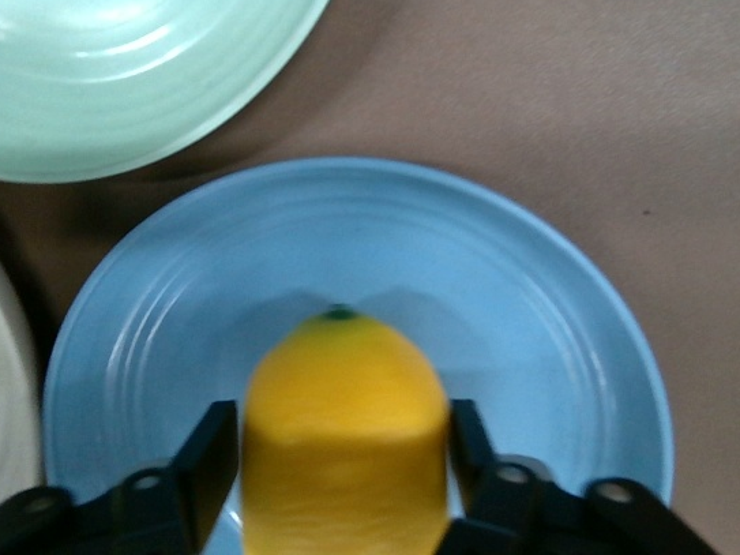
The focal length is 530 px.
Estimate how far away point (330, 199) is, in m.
0.16
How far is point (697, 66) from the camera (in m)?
0.15
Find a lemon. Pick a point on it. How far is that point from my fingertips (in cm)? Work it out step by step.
Where the fingertips would meet: at (343, 421), depth: about 16.4 cm
Lemon: at (344, 424), depth: about 12.8 cm
Ahead = object depth - fingertip depth = 12.8 - 16.4 = -3.6 cm
Right of the fingertips: about 0.3 cm
Down from the fingertips: about -1.2 cm
Total distance = sqrt(ahead^2 + right^2 + down^2) = sqrt((-3.6)^2 + 0.3^2 + (-1.2)^2) = 3.8 cm
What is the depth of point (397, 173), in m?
0.16
